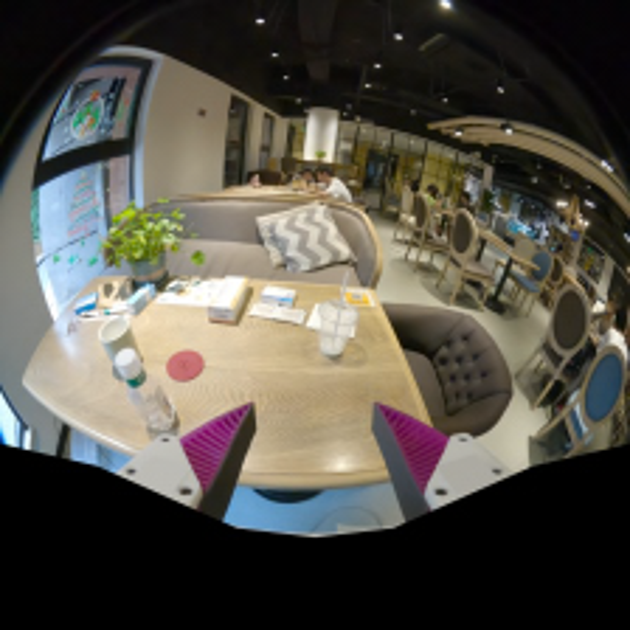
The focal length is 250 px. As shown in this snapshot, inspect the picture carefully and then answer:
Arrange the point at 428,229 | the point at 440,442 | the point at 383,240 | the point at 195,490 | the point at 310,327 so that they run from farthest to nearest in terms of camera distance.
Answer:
1. the point at 383,240
2. the point at 428,229
3. the point at 310,327
4. the point at 440,442
5. the point at 195,490

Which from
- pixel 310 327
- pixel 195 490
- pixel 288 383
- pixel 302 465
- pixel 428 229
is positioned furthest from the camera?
pixel 428 229

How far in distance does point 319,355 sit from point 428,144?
6.789m

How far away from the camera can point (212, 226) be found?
1.545m

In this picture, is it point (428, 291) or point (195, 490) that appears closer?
point (195, 490)

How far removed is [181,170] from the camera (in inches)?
76.79

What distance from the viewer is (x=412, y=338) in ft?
3.129

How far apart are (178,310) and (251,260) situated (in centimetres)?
82.8

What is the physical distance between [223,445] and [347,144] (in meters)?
6.628

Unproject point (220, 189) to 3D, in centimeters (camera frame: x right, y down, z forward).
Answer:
(-141.0, -185.2, 313.2)

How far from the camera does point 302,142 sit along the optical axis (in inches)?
202.78

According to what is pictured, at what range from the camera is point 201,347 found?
0.524 meters

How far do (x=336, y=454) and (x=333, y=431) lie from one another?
0.046m

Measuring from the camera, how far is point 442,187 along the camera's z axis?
5271 mm

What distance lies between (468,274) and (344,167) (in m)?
4.156

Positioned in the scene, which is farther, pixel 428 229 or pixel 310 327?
pixel 428 229

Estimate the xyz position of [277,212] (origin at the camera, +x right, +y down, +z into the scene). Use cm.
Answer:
(-25.8, -68.5, 154.4)

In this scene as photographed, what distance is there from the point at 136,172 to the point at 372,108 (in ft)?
16.842

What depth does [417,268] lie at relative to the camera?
118.10 inches

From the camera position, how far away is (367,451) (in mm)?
369

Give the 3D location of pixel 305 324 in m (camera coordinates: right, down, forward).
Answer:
(-0.027, 0.027, 0.638)

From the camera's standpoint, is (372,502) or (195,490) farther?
(372,502)

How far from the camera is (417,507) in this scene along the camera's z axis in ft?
0.204
